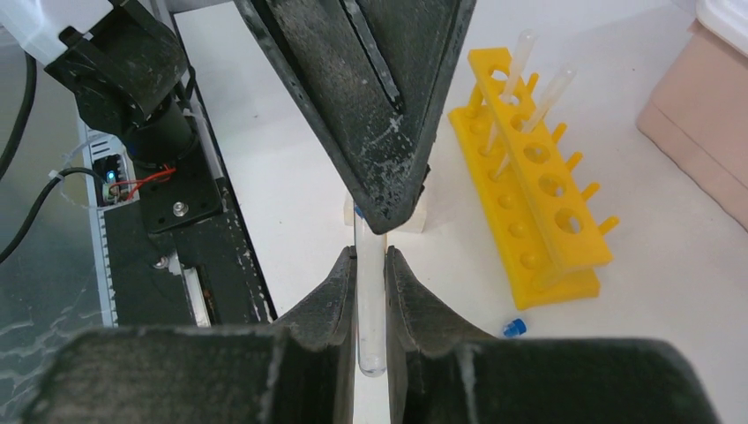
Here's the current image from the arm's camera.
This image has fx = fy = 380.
Input: Compared with the left side of the image, does the right side show less or more of the yellow tube rack at column 546, row 230?
Output: More.
Input: To move the blue cap at column 515, row 329 closer to the middle of the picture, which way would it have to go, left or right?
Output: Left.
Input: Which side should I shove the blue cap at column 515, row 329 from, right or left, so it slides out of the frame across the more distant side edge?
Output: Right.
